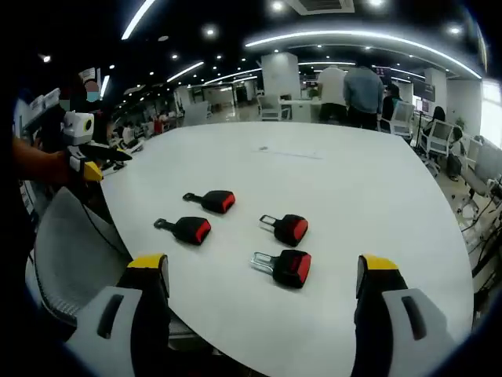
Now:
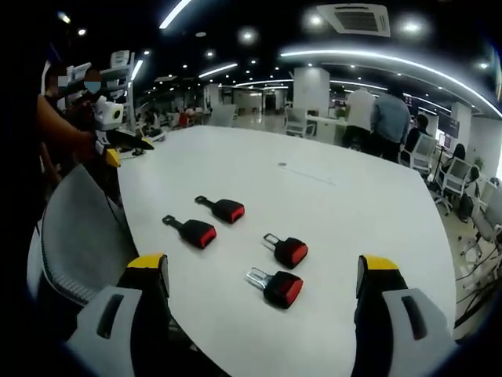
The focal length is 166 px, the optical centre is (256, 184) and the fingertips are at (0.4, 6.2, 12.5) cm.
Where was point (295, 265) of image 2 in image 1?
[298, 241]
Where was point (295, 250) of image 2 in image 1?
[295, 226]
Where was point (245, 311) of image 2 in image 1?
[256, 299]
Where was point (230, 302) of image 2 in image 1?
[239, 293]
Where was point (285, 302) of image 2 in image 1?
[297, 281]
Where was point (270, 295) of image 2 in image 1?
[280, 276]
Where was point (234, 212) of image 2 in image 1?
[225, 201]
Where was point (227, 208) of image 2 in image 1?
[216, 199]
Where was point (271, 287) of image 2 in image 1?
[279, 269]
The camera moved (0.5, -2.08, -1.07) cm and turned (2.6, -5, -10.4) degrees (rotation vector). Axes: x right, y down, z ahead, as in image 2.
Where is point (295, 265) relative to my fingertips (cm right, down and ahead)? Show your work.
Same point in image 1: (298, 241)
Lens distortion: small
With the camera's turn undone = (298, 241) rotated by (-2.6, 5, 10.4) degrees = (302, 259)
Parallax in x = 302 − 295 = 7 px, too small to triangulate
Depth by eye ≈ 25.6 cm
Right of the camera ≈ 6.7 cm
Down from the camera ≈ 14.0 cm
From the fingertips = (right, down, depth) − fingertips = (6.7, 14.0, 25.6) − (0.4, 6.2, 12.5) = (6.3, 7.8, 13.1) cm
Would closing now pinch that exact spot? no
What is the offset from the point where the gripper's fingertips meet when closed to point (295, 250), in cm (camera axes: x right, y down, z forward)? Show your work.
Same point in image 1: (295, 226)
Lens distortion: small
With the camera's turn undone = (295, 226) rotated by (-2.6, 5, 10.4) degrees = (302, 243)
Parallax in x = 302 − 295 = 7 px, too small to triangulate
Depth by eye ≈ 26.1 cm
Right of the camera ≈ 6.6 cm
Down from the camera ≈ 11.1 cm
From the fingertips = (right, down, depth) − fingertips = (6.6, 11.1, 26.1) − (0.4, 6.2, 12.5) = (6.2, 4.9, 13.6) cm
Would closing now pinch that exact spot? no
